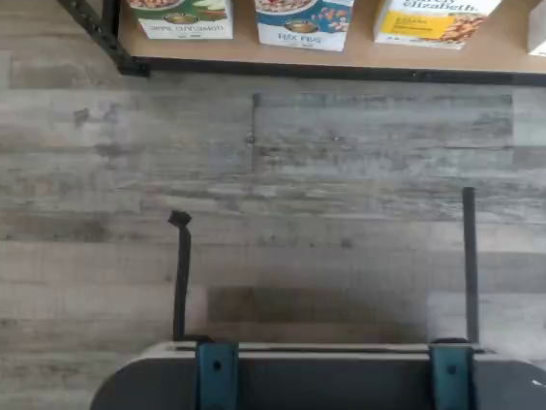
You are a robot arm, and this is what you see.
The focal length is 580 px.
[request] Report the depth value at the spot at pixel [181, 122]. (Unit: cm)
[reply] Around 96.1 centimeters
[request] Please estimate how far the spot at pixel [420, 383] lies from the spot at pixel [378, 248]. (Unit: cm)
[reply] Around 38.4 centimeters
[request] distance camera the spot at pixel [3, 367]
(Unit: cm)
[reply] Around 94.3 centimeters
[request] From the spot at pixel [175, 53], how far is the spot at pixel [181, 122], in cm?
[reply] Around 11.8 centimeters
[request] how far apart the spot at pixel [45, 379] and the spot at pixel [183, 43]
(Unit: cm)
[reply] Around 56.6 centimeters
